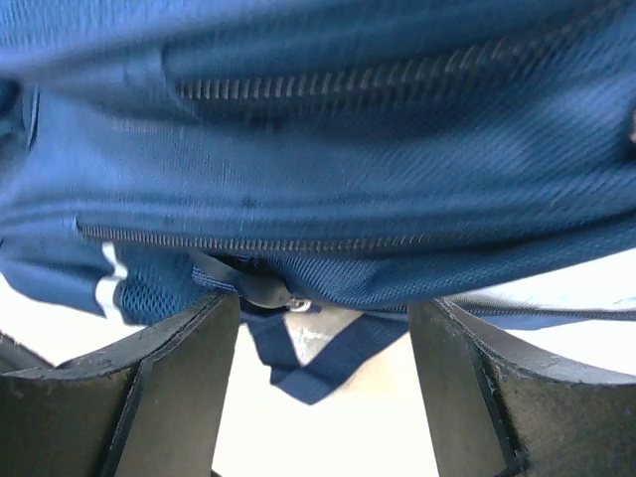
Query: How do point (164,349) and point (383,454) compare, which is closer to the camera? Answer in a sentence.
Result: Between point (164,349) and point (383,454), the one closer to the camera is point (164,349).
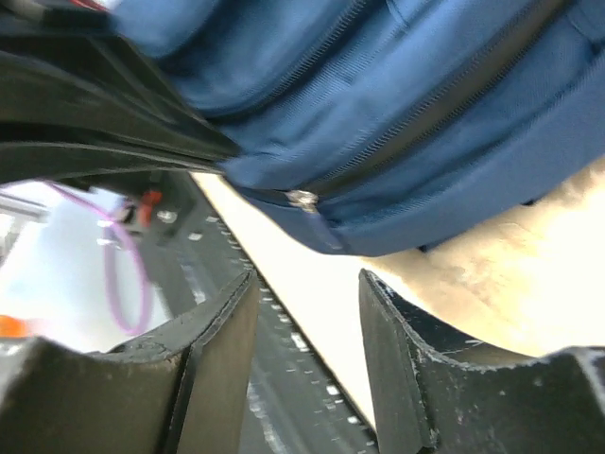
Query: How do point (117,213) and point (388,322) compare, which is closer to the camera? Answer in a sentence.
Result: Between point (117,213) and point (388,322), the one closer to the camera is point (388,322).
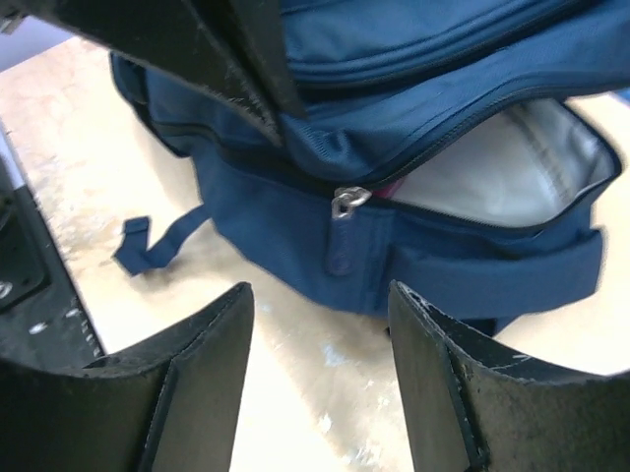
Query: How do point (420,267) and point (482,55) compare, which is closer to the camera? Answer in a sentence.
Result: Between point (420,267) and point (482,55), the one closer to the camera is point (482,55).
